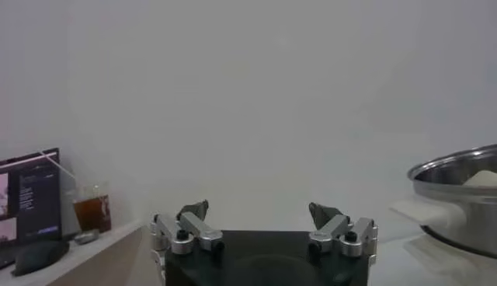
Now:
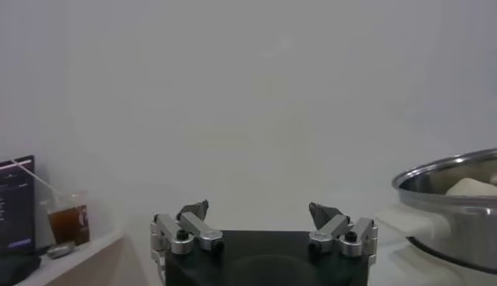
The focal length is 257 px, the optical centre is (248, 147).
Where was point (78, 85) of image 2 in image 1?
[99, 80]
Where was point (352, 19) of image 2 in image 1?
[368, 11]
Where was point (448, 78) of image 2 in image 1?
[467, 69]
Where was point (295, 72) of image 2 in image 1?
[309, 66]
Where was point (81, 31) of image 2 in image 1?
[101, 28]
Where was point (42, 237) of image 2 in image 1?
[68, 224]
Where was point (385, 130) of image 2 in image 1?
[400, 123]
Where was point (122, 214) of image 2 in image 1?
[141, 205]
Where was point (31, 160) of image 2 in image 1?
[56, 152]
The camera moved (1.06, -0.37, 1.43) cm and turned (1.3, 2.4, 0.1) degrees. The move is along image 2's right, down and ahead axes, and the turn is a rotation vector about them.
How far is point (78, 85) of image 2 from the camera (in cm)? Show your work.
In image 1: (99, 80)
Lens distortion: small
Corrected for the turn = (99, 80) rotated by (-1.3, -2.4, -0.1) degrees = (85, 85)
Parallax in x = 85 - 78 = 7 px, too small to triangulate
Depth: about 70.1 cm
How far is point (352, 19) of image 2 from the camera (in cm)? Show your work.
In image 1: (368, 11)
Lens distortion: small
Corrected for the turn = (368, 11) rotated by (-1.3, -2.4, -0.1) degrees = (354, 21)
Parallax in x = 354 - 352 = 2 px, too small to triangulate
Depth: about 67.1 cm
